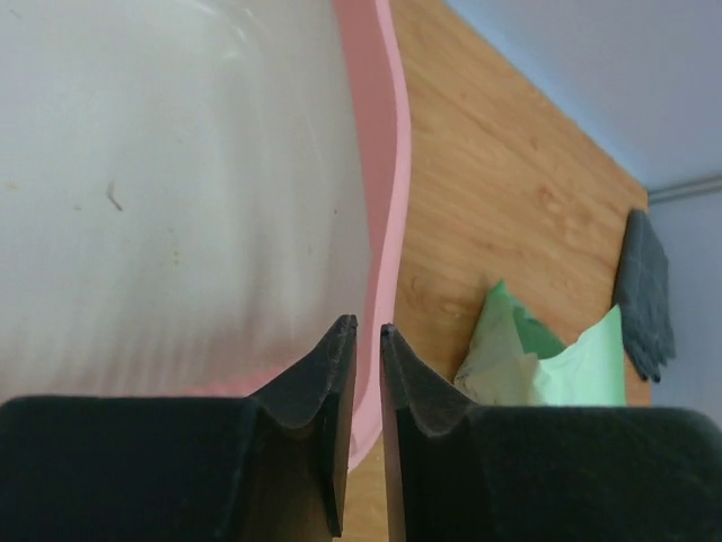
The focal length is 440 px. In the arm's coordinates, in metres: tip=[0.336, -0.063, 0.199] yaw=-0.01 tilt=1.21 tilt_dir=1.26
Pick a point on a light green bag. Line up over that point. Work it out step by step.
Light green bag: at (517, 364)
Where the gripper would land: (195, 348)
Error right in the image ≈ 0.189 m
Error up in the image ≈ -0.003 m
Image right, in the arm's axes = (cos(yaw), sin(yaw)) = (cos(-0.01), sin(-0.01)) = (1.000, -0.010)
Image up, in the arm's axes = (-sin(yaw), cos(yaw)) = (0.010, 1.000)
Move = error right · image right + error up · image up = 0.189 · (1.000, -0.010) + (-0.003) · (0.010, 1.000) = (0.189, -0.005) m
Goal = tip + move = (0.336, -0.063) + (0.189, -0.005) = (0.525, -0.068) m
Distance to move = √(0.189² + (-0.005)²) = 0.189 m
Lined up already (within 0.02 m)? 0.189 ≥ 0.02, so no
